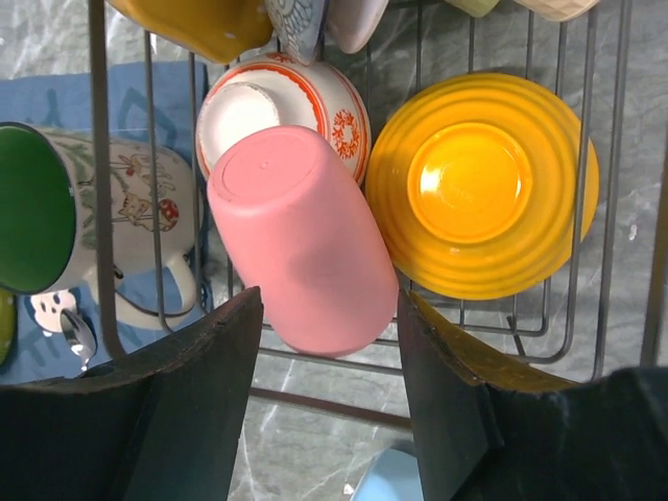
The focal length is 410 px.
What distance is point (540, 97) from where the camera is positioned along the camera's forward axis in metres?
0.20

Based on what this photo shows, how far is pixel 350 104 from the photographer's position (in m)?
0.23

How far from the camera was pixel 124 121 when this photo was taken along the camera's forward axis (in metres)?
0.33

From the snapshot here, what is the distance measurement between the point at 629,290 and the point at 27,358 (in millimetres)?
518

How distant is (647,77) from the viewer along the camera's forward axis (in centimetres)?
22.3

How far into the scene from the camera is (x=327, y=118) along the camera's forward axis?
0.22 m

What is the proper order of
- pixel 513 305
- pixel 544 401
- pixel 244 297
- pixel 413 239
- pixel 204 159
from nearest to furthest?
pixel 544 401 → pixel 244 297 → pixel 413 239 → pixel 204 159 → pixel 513 305

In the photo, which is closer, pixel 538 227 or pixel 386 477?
pixel 538 227

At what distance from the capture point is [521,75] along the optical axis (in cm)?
24.3

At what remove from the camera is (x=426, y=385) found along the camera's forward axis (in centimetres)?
9.7

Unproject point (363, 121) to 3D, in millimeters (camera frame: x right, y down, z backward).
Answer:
(13, -75, -244)

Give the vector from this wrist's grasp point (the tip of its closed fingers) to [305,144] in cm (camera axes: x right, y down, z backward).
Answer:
(-0.9, -6.0, -1.4)

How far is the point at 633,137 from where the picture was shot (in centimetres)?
22.9

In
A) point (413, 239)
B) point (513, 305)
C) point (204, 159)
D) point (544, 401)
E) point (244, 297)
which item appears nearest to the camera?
point (544, 401)

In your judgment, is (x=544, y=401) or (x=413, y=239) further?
(x=413, y=239)

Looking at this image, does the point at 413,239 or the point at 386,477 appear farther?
the point at 386,477

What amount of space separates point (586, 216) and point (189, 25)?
0.22 m

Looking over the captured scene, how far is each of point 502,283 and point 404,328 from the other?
105mm

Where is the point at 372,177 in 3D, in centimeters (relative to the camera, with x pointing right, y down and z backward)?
(1.7, -4.0, -23.4)

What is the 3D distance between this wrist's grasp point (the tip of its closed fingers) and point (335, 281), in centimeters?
2.9

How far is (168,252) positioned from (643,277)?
1.016 feet

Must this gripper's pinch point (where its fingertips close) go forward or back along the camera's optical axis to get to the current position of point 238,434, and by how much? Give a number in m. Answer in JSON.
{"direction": "back", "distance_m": 0.029}

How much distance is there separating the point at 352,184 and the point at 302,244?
36 mm

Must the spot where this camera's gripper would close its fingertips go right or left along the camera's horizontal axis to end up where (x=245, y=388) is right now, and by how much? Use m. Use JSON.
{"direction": "left", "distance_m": 0.025}

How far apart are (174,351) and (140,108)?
0.983 ft

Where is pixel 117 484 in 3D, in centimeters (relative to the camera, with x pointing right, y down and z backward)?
(-3.5, 3.7, -6.3)

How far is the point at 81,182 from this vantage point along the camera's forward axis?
0.23 metres
